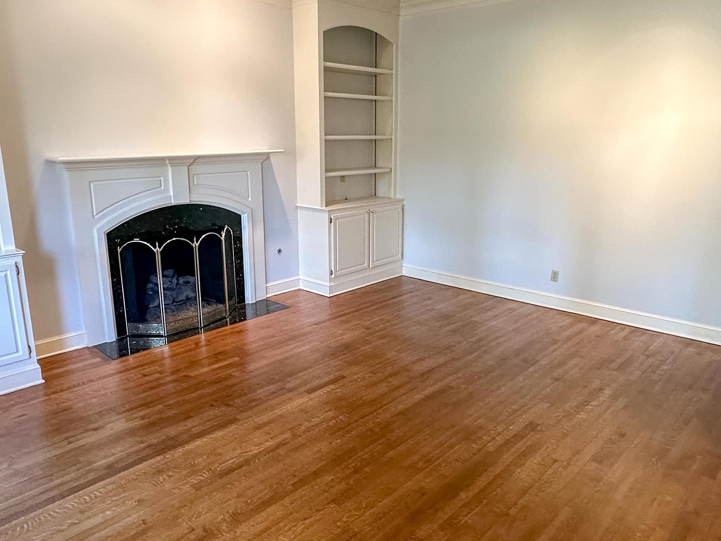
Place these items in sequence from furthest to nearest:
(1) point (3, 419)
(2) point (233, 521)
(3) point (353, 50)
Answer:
(3) point (353, 50) > (1) point (3, 419) > (2) point (233, 521)

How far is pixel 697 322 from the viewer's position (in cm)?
420

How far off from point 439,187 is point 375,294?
1274 millimetres

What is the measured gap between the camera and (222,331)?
447 centimetres

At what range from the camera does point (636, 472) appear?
2.61 metres

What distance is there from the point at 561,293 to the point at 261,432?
3.09 metres

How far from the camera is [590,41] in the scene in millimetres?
4298

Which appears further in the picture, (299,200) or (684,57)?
(299,200)

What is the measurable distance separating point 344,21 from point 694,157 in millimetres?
3118

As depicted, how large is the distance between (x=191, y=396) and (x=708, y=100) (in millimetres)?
4001

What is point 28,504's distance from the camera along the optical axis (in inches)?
92.9

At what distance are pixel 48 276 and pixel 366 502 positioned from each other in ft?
9.14

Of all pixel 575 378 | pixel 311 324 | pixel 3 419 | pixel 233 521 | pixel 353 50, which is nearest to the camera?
pixel 233 521

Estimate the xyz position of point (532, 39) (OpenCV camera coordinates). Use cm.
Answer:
(145, -195, 461)

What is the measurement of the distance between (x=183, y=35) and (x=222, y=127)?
2.52 ft

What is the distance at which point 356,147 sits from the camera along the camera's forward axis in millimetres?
5748

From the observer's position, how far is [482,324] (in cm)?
452

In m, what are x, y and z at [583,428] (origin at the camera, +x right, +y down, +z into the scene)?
(1.20, 0.84, 2.98)

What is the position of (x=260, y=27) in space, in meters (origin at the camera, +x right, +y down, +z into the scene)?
(-0.87, -2.11, 4.70)

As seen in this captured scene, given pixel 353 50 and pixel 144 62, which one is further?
pixel 353 50

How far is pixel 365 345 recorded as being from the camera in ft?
13.4

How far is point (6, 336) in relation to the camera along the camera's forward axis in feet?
10.7
